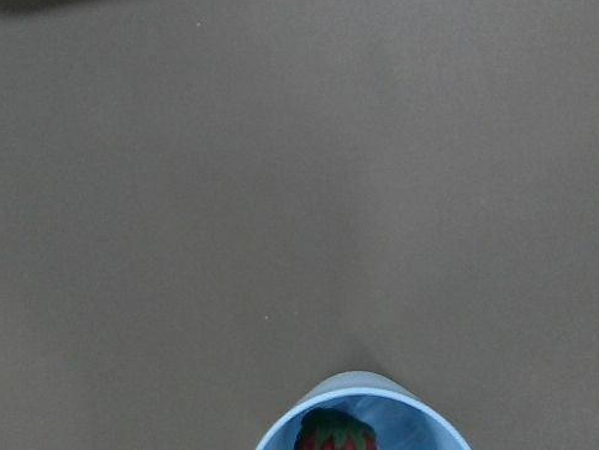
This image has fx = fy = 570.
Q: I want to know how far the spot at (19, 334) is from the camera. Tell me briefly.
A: 27.4 centimeters, roughly.
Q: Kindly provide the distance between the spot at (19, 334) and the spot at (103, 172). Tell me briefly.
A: Roughly 8.5 centimeters in a straight line.
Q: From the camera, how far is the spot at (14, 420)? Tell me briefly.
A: Close to 27.2 centimeters.
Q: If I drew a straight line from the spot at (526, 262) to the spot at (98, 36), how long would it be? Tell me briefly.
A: approx 22.9 centimeters
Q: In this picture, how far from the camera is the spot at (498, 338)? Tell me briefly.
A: Close to 25.4 centimeters.
